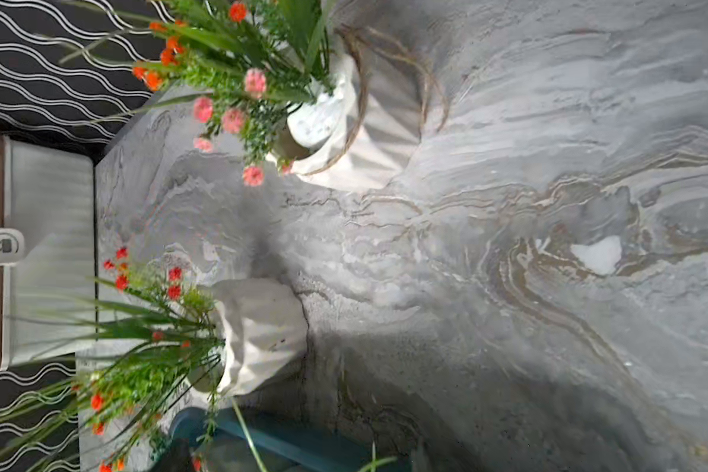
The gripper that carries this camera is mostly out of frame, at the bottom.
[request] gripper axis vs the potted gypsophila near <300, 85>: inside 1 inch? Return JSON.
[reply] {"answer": false}
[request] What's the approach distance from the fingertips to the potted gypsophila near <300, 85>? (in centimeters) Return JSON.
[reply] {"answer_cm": 17.4}
